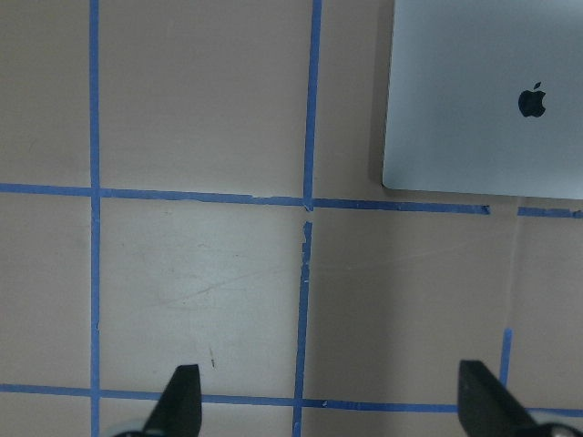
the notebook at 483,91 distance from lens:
45.2 centimetres.
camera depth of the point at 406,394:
50.1 centimetres.
